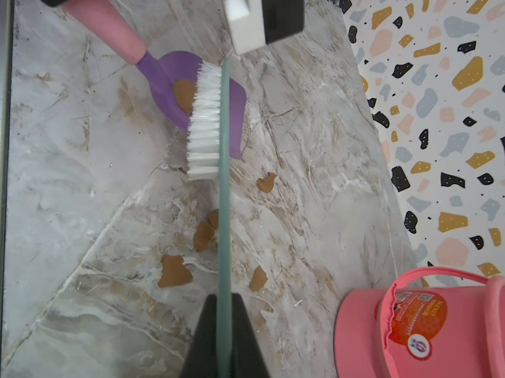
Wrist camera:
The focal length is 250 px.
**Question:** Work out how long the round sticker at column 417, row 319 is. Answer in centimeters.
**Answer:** Approximately 7 cm.

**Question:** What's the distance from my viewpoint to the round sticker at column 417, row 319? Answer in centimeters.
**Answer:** Approximately 28 cm.

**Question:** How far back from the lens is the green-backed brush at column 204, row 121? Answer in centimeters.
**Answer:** Approximately 12 cm.

